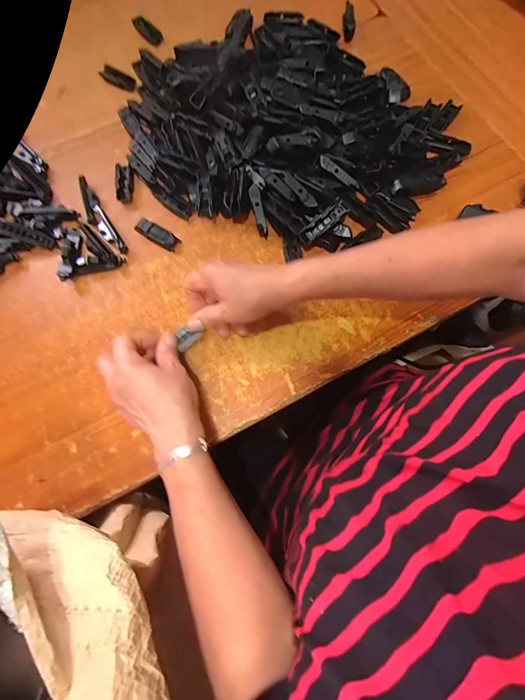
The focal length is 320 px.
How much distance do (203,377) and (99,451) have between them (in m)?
0.145

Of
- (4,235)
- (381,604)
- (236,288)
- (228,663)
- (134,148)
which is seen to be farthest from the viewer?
(134,148)

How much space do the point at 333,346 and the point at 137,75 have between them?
0.531 m

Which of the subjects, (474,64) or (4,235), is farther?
(474,64)

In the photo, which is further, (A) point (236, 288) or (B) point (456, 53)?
(B) point (456, 53)

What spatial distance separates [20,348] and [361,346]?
0.425 m

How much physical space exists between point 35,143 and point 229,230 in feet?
1.098

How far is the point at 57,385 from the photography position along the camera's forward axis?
390 mm

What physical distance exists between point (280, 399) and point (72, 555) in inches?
9.30

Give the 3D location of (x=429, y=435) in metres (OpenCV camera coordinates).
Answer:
(0.118, 0.060, 0.227)

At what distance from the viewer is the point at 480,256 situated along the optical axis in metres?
0.269

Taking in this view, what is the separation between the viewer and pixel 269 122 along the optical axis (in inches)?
17.52

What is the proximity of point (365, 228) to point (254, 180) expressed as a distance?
0.162m

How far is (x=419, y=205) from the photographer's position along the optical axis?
44.3cm

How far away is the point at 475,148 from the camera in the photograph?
46.2 cm

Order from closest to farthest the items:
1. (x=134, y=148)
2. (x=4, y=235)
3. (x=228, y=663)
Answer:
(x=228, y=663) < (x=4, y=235) < (x=134, y=148)

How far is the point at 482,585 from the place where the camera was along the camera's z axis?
14.9 cm

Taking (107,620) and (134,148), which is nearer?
(107,620)

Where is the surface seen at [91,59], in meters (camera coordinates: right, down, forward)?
(-0.280, -0.477, 0.529)

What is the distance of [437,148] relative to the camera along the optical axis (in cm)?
45.8

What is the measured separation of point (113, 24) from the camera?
1.813 ft

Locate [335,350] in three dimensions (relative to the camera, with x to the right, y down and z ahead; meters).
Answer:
(0.090, 0.001, 0.394)

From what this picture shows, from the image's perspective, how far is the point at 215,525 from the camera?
0.864 ft
